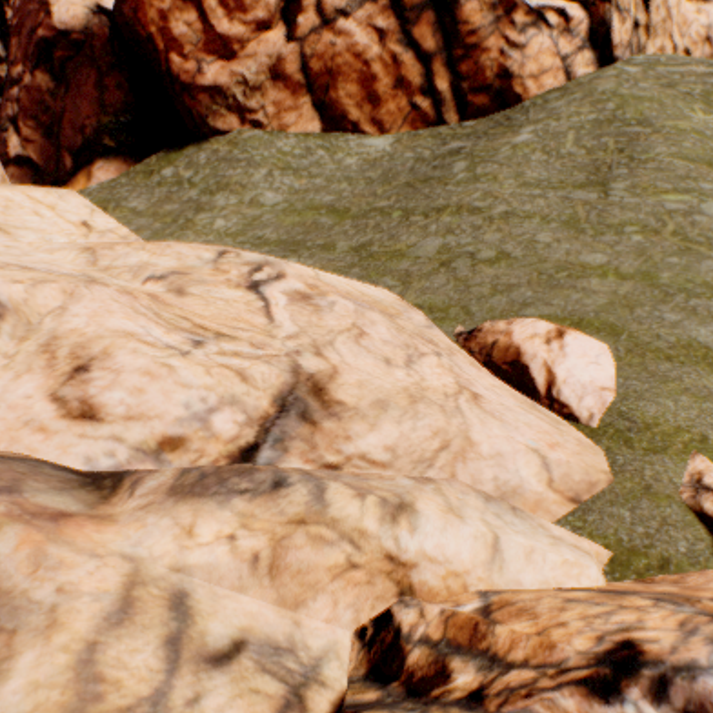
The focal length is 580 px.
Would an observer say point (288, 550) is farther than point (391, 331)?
No

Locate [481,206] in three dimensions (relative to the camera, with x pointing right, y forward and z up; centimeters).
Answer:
(435, 2072, 514)

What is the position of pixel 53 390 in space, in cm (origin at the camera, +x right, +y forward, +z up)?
(-421, 811, -50)

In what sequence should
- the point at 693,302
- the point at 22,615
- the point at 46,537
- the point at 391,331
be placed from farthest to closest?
the point at 693,302 → the point at 391,331 → the point at 46,537 → the point at 22,615

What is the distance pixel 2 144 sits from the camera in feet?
126

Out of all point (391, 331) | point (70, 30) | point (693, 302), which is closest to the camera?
point (391, 331)

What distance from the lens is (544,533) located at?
23.9 feet

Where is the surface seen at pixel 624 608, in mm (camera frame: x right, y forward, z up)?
(2242, 4693, -2113)

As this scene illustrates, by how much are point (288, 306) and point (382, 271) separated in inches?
280

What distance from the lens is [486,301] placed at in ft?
50.0

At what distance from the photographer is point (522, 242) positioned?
17.8 m

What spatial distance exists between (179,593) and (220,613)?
1.46ft

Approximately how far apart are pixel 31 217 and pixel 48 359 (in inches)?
380

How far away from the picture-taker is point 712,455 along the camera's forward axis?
935 cm

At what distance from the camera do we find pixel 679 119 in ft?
81.9

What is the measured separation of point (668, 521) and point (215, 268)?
32.0 feet

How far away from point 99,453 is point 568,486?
22.7 feet

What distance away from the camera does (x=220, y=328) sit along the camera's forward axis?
1035 cm

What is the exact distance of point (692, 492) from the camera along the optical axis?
847 centimetres

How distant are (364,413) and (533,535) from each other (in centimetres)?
328

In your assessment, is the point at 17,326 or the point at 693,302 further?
the point at 693,302

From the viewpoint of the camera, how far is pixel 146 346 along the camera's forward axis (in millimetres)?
8698

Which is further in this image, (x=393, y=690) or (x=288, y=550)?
(x=288, y=550)
